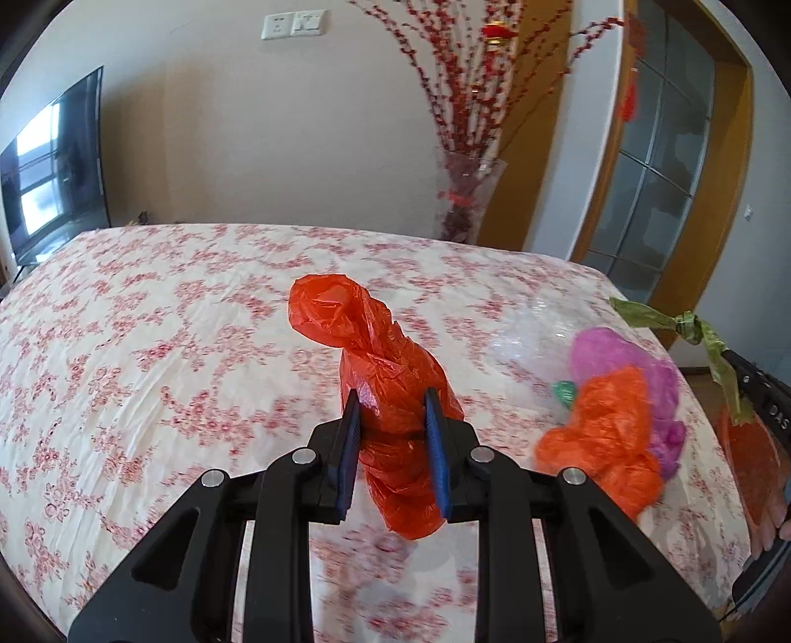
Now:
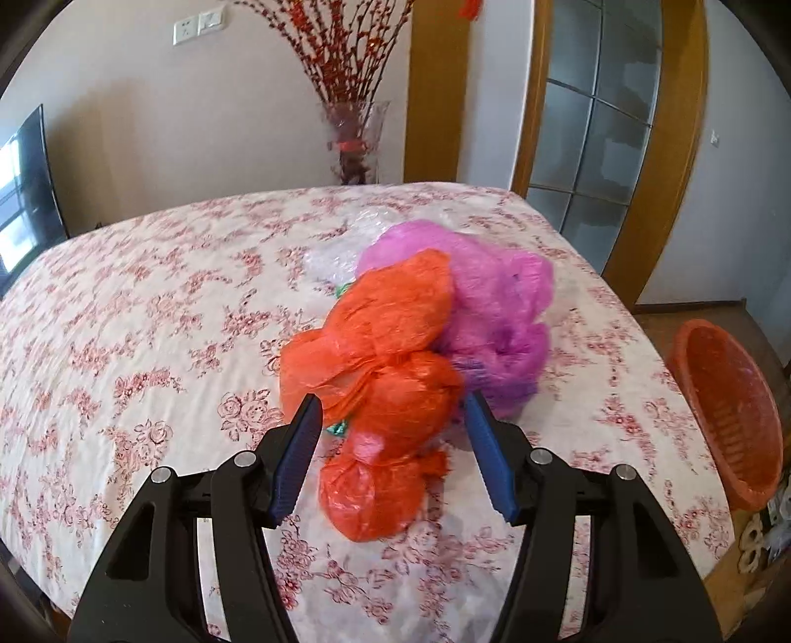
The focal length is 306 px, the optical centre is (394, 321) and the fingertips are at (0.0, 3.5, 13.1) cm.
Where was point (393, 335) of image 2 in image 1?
[629, 437]
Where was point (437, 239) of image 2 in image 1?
[622, 350]
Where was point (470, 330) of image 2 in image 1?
[654, 430]
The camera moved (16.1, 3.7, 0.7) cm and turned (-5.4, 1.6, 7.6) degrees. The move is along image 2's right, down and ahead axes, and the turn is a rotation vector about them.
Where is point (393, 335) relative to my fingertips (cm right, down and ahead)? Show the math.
Same point in image 1: (629, 437)
Lens distortion: too large to triangulate
Depth by eye ~ 13.8 cm
Right of the camera = (x - centre x) * depth / focal length = (393 - 394) * 13.8 / 306 = 0.0 cm
Down from the camera = (y - centre y) * depth / focal length = (335 - 321) * 13.8 / 306 = 0.6 cm
From the fingertips = (right, down, depth) - fingertips = (0.0, 0.6, 13.8) - (0.0, 3.5, 13.1) = (0.0, -2.9, 0.7) cm
Between the fingers? no
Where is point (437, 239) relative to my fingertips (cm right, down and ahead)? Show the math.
Same point in image 1: (622, 350)
Lens distortion: too large to triangulate
Depth by eye ~ 20.1 cm
Right of the camera = (x - centre x) * depth / focal length = (437 - 394) * 20.1 / 306 = 2.8 cm
Down from the camera = (y - centre y) * depth / focal length = (239 - 321) * 20.1 / 306 = -5.4 cm
From the fingertips = (right, down, depth) - fingertips = (2.8, -5.4, 20.1) - (0.0, 3.5, 13.1) = (2.8, -8.9, 7.0) cm
Between the fingers? no
